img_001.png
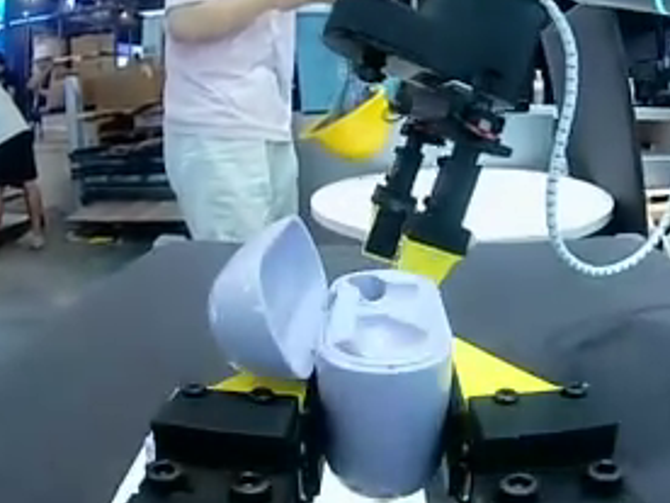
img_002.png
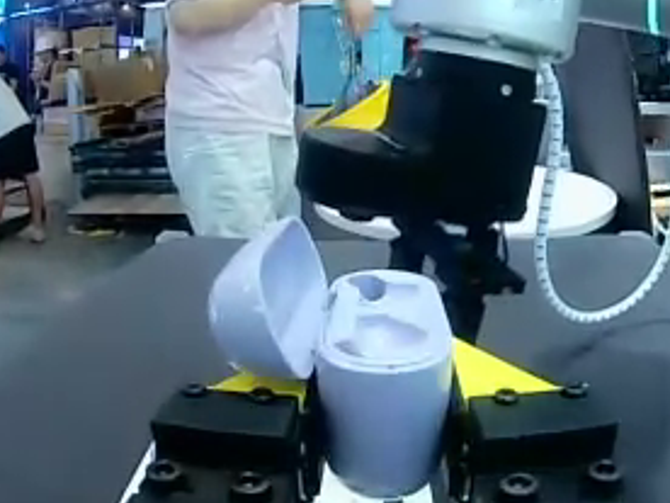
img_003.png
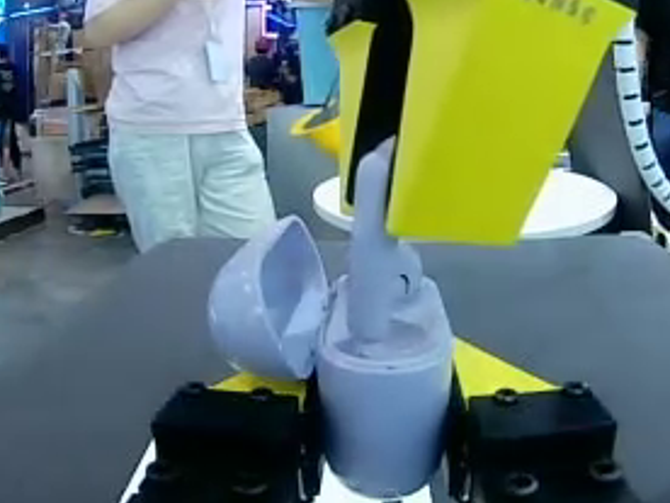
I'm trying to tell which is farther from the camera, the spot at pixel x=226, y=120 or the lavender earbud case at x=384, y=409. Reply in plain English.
The spot at pixel x=226, y=120 is further.
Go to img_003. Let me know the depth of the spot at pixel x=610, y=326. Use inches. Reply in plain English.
That's 15.7 in.
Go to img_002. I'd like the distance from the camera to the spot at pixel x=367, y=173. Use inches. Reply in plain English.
8.8 in or so.
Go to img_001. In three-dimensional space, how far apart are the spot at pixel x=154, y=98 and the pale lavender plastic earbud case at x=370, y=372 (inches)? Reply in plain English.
Close to 126.9 in.
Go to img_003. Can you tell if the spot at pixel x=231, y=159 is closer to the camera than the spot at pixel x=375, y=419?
nope
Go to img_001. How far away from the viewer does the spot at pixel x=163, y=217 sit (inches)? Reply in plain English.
Looks like 110.4 in.
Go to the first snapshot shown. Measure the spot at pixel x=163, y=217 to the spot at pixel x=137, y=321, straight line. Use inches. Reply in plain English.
They're about 97.8 in apart.
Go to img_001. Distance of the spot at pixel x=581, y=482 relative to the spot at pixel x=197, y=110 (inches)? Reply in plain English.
Best guess: 43.8 in.
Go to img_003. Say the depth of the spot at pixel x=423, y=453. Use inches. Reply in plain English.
I'd estimate 3.8 in.
